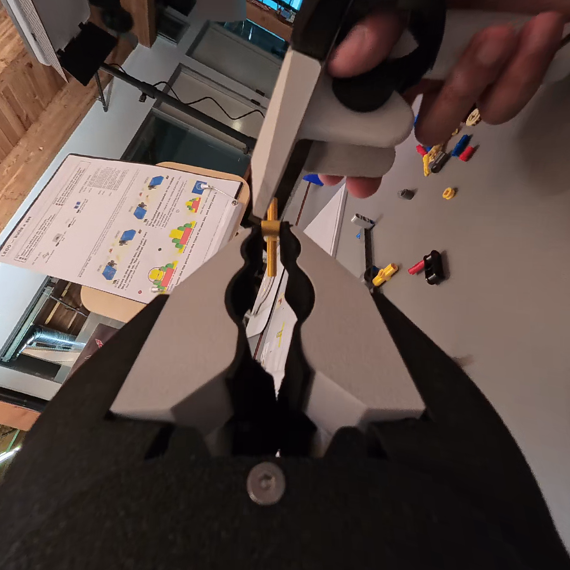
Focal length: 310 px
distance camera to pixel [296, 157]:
155 mm
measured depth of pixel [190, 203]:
601 mm
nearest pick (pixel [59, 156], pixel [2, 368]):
pixel [2, 368]
